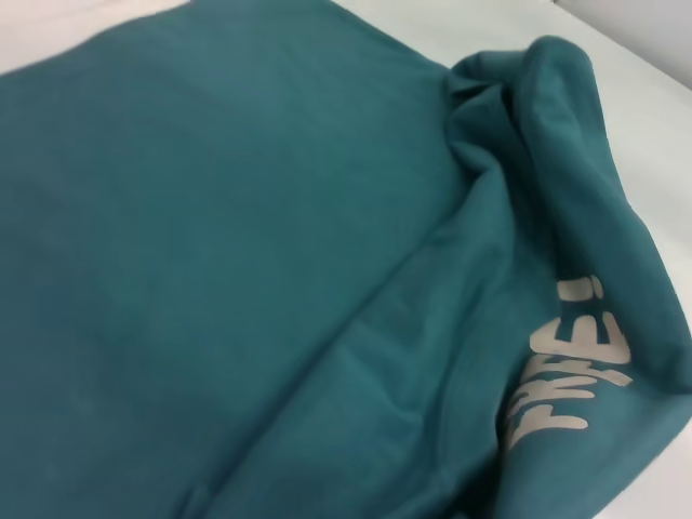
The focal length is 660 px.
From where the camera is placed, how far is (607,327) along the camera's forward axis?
0.362 meters

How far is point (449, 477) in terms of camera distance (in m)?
0.276

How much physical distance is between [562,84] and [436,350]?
19.0cm

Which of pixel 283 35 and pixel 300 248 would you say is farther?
pixel 283 35

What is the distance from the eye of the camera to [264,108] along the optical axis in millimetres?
429

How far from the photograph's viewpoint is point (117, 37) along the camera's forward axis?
430 mm

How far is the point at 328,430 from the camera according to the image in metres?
0.265

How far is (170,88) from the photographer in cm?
41.0

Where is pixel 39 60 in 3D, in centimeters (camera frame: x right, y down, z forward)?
(-17.4, -11.9, 38.8)

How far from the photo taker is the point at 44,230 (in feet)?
1.017

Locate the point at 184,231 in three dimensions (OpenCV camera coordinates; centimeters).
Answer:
(-7.7, -1.6, 33.0)

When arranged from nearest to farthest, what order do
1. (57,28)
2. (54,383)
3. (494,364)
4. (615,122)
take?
(54,383)
(494,364)
(57,28)
(615,122)

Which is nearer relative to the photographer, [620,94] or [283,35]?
[283,35]

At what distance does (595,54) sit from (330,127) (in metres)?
0.394

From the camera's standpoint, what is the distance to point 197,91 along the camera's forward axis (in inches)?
16.42

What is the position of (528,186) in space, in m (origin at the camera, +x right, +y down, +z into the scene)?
(0.120, -0.049, 0.419)

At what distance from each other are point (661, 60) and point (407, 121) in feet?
1.416

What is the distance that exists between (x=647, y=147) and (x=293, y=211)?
382 millimetres

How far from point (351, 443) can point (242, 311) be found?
8.0cm

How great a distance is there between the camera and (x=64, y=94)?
0.375m

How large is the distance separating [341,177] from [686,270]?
26.7cm

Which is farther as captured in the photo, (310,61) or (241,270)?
(310,61)

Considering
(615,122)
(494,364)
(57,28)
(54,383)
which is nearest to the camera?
(54,383)
